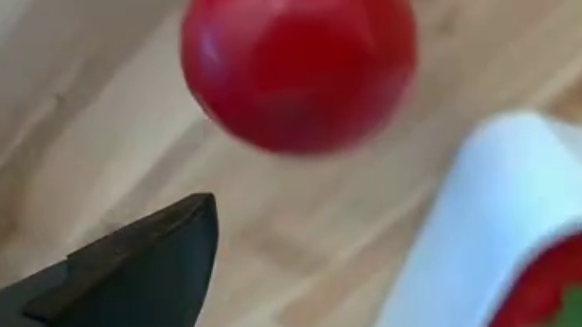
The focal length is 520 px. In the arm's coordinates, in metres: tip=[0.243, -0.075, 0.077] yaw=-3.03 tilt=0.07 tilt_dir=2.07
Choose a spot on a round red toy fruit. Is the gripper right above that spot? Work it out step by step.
Round red toy fruit: pixel (299, 37)
Going straight down, the gripper lands at: (391, 128)
Error right in the image: about -0.025 m
Error up in the image: about 0.031 m
Image right, in the arm's axes = (cos(yaw), sin(yaw)) = (cos(-3.03), sin(-3.03)) = (-0.994, -0.111)
Image up, in the arm's axes = (-sin(yaw), cos(yaw)) = (0.111, -0.994)
Move = error right * image right + error up * image up = -0.025 * (-0.994, -0.111) + 0.031 * (0.111, -0.994) = (0.028, -0.028) m
New position = tip + move = (0.243, -0.075) + (0.028, -0.028) = (0.271, -0.103) m
Distance to move = sqrt(0.028^2 + (-0.028)^2) = 0.040 m
Lined up (within 0.02 m)? 0.040 >= 0.02, so no
